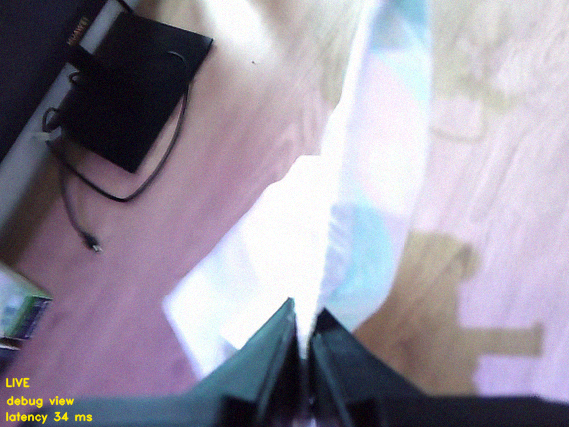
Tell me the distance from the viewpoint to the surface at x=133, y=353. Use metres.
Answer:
0.419 meters
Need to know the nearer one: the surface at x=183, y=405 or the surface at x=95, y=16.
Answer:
the surface at x=183, y=405
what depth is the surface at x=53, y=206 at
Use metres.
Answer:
0.534 meters
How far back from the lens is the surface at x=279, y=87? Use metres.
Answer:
0.456 meters
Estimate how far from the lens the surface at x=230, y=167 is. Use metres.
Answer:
0.447 meters
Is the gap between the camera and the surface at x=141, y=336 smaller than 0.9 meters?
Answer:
yep
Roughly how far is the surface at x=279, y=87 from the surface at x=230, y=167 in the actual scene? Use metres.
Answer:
0.097 meters
